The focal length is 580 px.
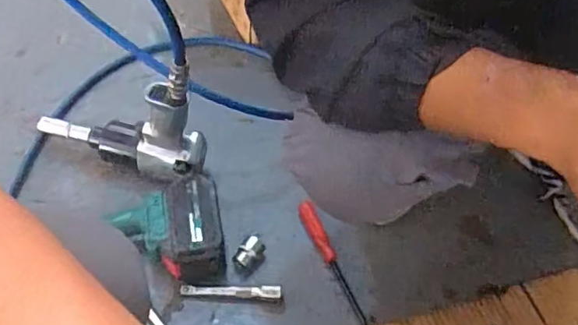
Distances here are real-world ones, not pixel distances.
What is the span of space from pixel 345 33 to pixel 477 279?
473mm

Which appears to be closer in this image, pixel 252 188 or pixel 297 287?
pixel 297 287

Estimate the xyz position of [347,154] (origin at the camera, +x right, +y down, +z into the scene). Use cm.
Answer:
(4.8, -0.6, 47.1)

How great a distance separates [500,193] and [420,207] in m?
0.127

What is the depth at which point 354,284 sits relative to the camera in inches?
29.52

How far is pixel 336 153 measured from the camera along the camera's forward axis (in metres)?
0.473

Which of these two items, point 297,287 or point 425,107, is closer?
point 425,107

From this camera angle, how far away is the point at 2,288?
0.245 m

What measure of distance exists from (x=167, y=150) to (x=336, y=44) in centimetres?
39.2

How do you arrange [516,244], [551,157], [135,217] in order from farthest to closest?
[516,244] > [135,217] > [551,157]

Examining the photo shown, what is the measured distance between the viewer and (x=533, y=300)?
76.3 cm

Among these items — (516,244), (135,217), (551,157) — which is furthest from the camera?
(516,244)

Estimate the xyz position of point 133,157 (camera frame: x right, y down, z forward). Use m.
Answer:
(-0.220, -0.008, 0.820)

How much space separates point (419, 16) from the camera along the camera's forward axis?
43.0cm

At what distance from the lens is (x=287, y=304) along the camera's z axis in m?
0.743

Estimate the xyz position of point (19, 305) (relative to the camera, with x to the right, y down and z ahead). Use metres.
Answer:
(-0.112, 0.060, 0.242)

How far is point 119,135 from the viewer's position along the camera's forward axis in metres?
0.826

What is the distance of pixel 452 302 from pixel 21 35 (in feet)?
2.745

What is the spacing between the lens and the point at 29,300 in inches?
9.68

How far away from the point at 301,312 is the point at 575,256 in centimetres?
39.0

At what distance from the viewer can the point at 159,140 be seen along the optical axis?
2.558ft

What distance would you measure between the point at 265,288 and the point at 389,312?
15.9 centimetres

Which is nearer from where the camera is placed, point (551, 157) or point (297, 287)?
point (551, 157)
